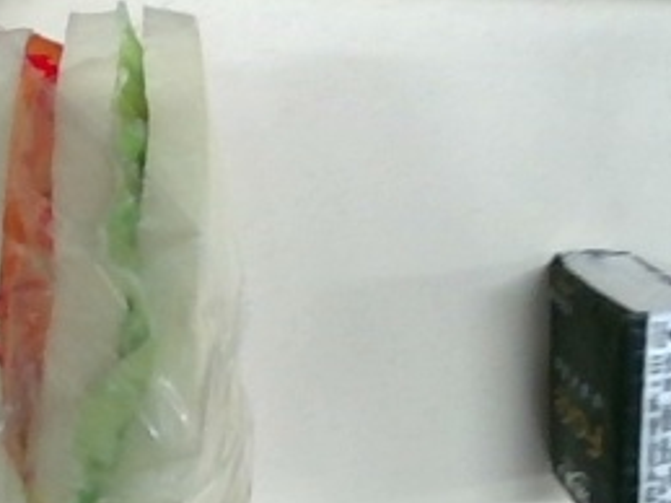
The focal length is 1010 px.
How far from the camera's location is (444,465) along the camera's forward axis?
1.096 ft

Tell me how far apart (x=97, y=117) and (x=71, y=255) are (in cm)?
2.3

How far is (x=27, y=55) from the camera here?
156 mm

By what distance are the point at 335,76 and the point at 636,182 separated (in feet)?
0.325

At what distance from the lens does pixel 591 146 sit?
1.029 ft

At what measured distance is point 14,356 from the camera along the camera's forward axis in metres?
0.130

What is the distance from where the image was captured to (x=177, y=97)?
0.149 metres

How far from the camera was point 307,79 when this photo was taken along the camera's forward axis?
29.1cm

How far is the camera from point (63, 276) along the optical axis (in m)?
0.133

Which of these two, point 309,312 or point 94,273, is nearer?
point 94,273

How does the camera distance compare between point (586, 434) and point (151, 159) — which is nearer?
point (151, 159)

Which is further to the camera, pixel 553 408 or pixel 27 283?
pixel 553 408

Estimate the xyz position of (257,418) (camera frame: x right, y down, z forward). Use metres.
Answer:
(-0.025, 0.053, 0.317)

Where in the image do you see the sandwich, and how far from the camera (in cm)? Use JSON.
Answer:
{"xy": [84, 374], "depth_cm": 12.8}

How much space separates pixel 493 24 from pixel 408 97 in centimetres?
3.2

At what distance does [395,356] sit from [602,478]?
6.9 cm

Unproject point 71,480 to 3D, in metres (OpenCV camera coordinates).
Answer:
(-0.034, 0.029, 0.125)

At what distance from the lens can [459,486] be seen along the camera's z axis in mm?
337
